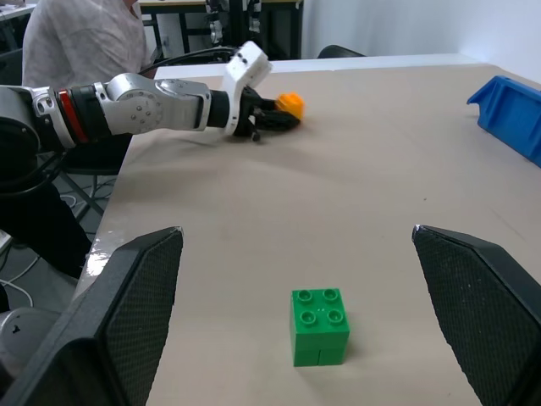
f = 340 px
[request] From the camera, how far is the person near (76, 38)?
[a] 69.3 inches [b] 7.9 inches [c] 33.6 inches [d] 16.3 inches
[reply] c
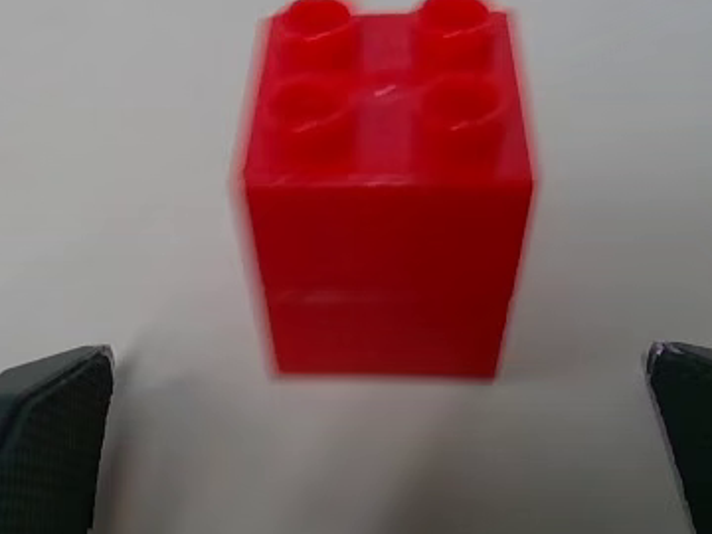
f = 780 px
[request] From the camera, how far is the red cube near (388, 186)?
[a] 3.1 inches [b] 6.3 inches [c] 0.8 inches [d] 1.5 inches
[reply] a
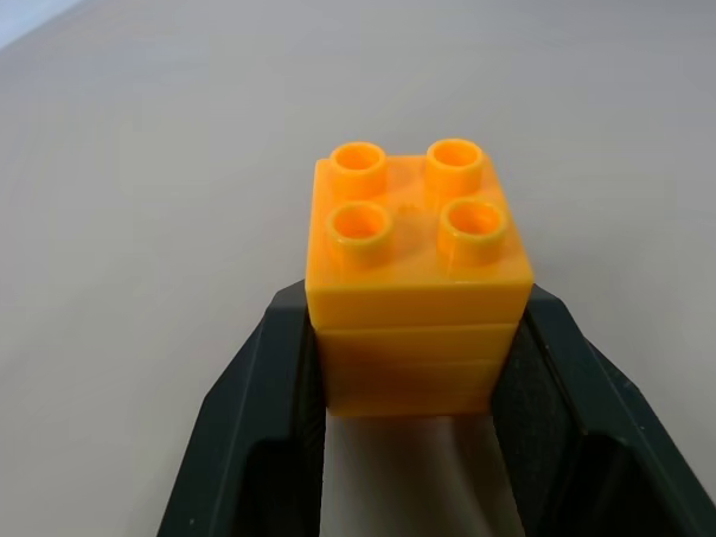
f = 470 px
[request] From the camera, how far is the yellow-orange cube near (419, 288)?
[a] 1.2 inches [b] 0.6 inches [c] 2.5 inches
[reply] c
